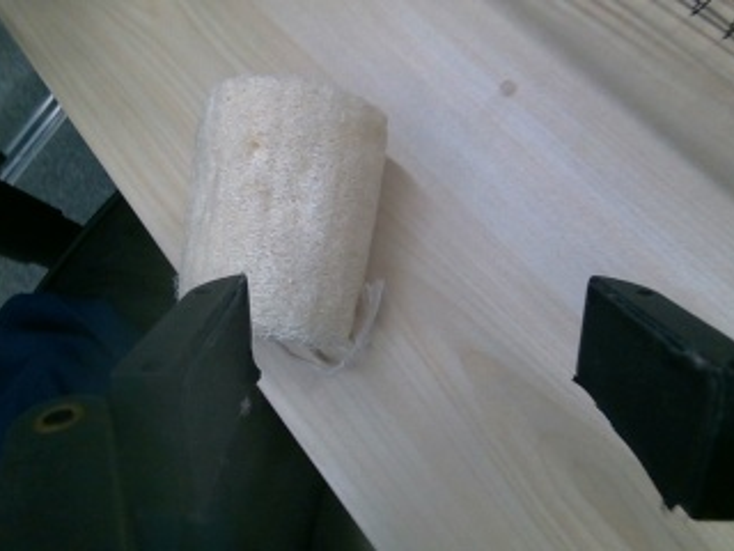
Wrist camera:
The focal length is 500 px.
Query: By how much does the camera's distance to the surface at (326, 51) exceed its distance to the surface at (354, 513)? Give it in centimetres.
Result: 3.0 cm
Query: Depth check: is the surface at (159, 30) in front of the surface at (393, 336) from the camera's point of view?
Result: No
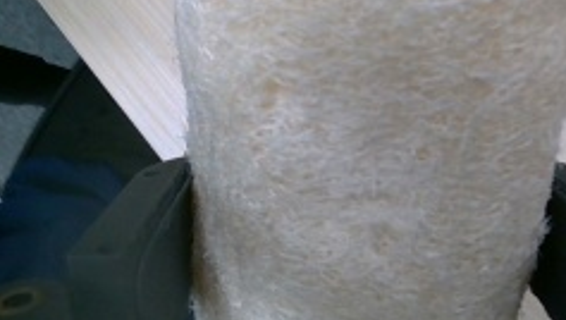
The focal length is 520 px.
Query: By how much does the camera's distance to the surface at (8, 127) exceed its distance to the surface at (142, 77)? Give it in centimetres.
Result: 98.2 cm
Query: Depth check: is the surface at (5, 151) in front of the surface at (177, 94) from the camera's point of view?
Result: No
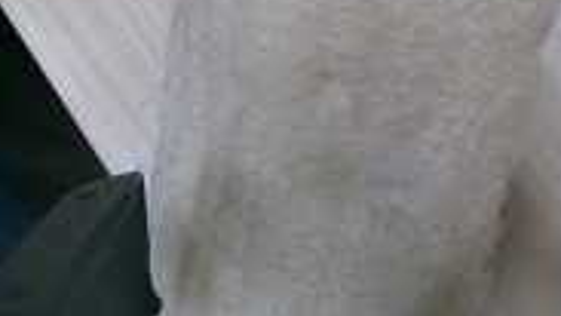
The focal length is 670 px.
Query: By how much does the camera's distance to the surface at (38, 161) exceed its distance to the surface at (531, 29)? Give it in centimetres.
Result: 16.5 cm
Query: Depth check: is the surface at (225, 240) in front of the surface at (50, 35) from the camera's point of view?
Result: Yes
